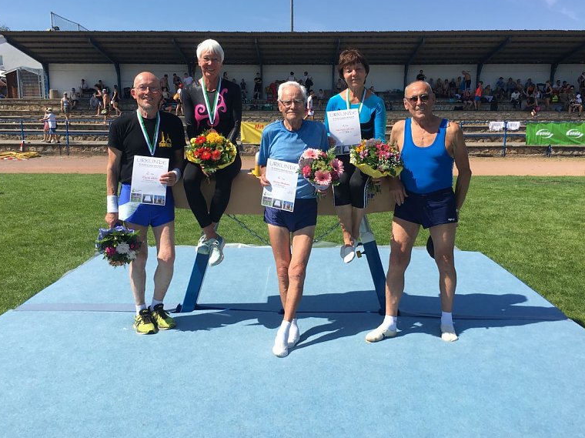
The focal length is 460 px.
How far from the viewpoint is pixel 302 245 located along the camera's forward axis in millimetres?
3440

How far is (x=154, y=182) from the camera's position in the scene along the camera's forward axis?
3.55 metres

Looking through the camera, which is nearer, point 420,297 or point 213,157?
point 213,157

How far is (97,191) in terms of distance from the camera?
11.4 metres

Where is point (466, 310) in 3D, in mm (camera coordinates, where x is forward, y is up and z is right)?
(4219, -843, 1605)

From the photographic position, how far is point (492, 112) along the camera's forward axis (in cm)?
2555

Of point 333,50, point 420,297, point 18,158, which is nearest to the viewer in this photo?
point 420,297

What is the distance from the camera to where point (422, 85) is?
338 centimetres

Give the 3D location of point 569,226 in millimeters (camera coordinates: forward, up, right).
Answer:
(7692, -129, 4645)

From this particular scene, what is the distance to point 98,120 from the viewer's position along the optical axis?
2448cm

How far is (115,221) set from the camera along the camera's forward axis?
11.9 ft

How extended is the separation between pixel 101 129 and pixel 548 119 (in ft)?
77.0

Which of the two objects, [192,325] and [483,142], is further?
[483,142]

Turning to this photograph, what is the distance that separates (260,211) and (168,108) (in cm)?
1905

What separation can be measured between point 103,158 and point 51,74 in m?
12.2

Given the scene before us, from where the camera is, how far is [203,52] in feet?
11.9

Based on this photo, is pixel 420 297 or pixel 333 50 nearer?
pixel 420 297

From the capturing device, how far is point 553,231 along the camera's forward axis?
7.41 metres

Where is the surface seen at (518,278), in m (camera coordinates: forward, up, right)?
(5.20, -0.67, 2.56)

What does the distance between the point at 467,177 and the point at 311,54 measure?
24698 millimetres

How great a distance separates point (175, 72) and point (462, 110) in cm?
1696

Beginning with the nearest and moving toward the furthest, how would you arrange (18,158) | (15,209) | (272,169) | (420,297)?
(272,169) < (420,297) < (15,209) < (18,158)

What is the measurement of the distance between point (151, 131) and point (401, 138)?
6.38 feet
